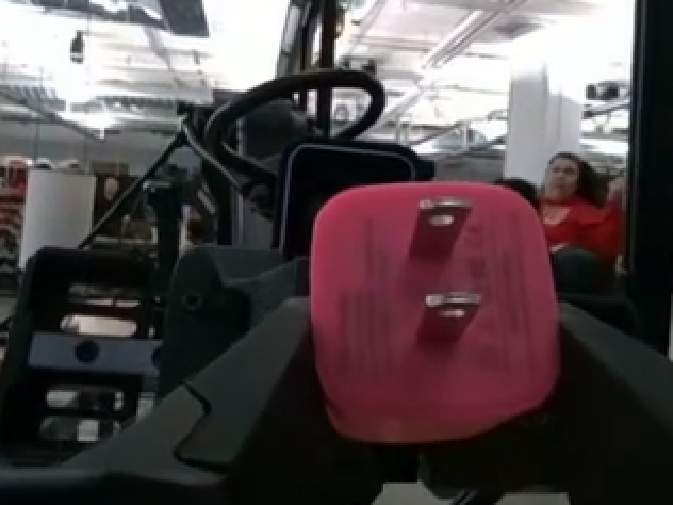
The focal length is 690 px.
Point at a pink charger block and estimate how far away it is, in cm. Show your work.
Position in the image: (435, 329)
Edge pixels: (427, 184), (440, 442)
Size in the image = √((440 − 427)² + (442 − 184)²) = 258 px
Real size ≈ 3.8 cm
Distance = focal length × real size ÷ size in the image = 690 × 3.8 ÷ 258 = 10.2 cm
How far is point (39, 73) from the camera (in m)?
5.38
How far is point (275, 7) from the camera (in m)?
4.71
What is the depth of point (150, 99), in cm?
547.4
